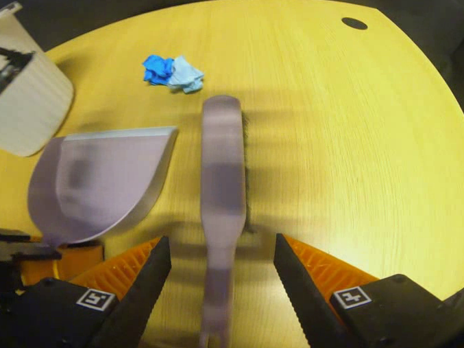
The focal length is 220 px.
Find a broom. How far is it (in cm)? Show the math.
Location: (221, 183)
Edges: (204, 231), (243, 231)
Apparent size = 243 − 204 = 39 px
Actual size ≈ 2.7 cm
Depth = focal length × actual size / apparent size = 220 × 2.7 / 39 = 15.2 cm
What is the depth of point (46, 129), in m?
0.252
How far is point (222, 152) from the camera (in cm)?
16.7
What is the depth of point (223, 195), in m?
0.154
